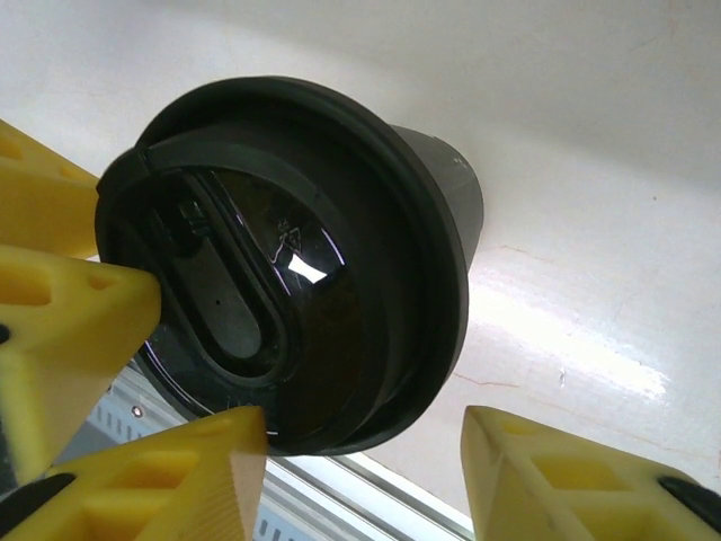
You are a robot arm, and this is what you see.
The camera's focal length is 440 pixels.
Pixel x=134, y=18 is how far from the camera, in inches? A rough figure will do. Looks like 9 inches.
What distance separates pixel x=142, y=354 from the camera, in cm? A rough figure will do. About 10 centimetres from the camera.
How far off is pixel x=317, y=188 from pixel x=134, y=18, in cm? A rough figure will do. Approximately 22 centimetres.
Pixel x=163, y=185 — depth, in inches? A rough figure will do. Maybe 3 inches.
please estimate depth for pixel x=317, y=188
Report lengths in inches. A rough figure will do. It's roughly 3 inches from the lens.
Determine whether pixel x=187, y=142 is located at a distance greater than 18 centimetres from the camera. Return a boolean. False
